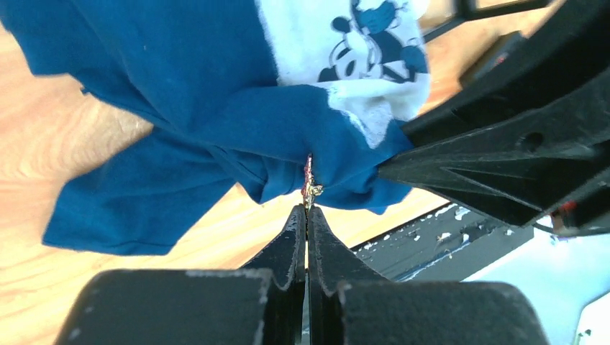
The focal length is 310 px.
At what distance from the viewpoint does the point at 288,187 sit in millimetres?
217

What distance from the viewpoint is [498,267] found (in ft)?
1.404

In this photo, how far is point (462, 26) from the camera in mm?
294

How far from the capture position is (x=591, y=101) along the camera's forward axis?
0.330ft

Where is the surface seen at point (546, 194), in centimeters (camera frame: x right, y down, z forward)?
(10.4, 0.8, 13.5)

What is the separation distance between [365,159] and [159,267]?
0.200m

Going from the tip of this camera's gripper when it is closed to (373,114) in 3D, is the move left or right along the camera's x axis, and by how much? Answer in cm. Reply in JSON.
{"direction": "right", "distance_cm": 3.7}

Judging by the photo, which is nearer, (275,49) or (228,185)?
(275,49)

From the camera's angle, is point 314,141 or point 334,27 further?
point 334,27

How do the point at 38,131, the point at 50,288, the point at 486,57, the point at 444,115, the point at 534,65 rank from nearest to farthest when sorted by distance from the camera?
the point at 534,65, the point at 444,115, the point at 38,131, the point at 50,288, the point at 486,57

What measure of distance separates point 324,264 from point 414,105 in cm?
16.2

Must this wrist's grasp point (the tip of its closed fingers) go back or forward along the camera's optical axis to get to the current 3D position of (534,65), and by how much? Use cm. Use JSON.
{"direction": "back", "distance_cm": 2.0}

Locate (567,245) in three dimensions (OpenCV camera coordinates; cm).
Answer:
(40.4, 11.0, 48.4)

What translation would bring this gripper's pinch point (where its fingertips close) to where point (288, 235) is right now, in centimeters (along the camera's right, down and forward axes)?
(-0.6, 0.2, -4.7)

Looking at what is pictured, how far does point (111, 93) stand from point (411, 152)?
16.5 centimetres

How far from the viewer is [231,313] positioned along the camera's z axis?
31 millimetres

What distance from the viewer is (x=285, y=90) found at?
0.548ft

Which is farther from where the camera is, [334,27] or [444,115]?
[334,27]

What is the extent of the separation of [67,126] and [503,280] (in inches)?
21.03

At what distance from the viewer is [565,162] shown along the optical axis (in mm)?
122

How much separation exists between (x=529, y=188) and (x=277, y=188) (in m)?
0.144

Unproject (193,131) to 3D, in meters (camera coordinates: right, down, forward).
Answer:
(-0.063, -0.024, 0.168)

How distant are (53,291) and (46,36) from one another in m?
0.180

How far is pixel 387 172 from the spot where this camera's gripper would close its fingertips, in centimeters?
5.0

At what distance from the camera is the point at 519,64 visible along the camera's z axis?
13.5 centimetres

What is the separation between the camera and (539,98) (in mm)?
141

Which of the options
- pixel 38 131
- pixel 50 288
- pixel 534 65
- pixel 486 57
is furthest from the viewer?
pixel 486 57
